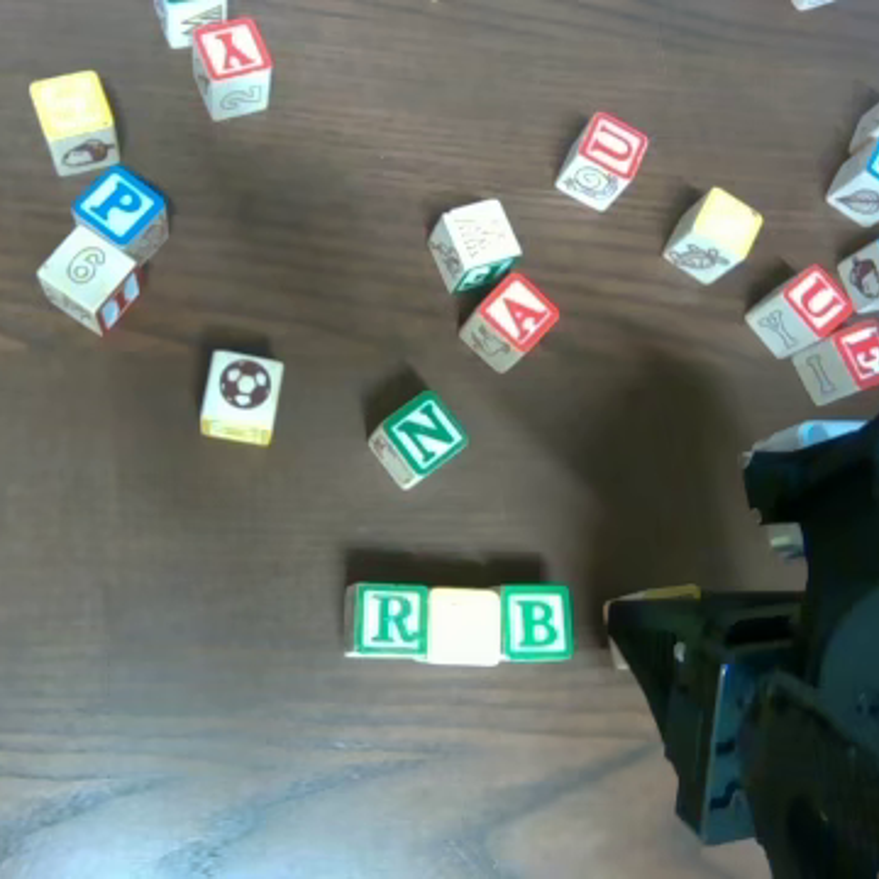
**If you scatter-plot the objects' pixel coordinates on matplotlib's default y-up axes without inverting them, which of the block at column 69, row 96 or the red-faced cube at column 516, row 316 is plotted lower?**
the block

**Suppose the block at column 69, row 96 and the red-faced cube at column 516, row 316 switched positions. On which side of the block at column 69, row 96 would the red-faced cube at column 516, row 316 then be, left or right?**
left

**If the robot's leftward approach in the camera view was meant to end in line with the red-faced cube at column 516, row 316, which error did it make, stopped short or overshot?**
overshot

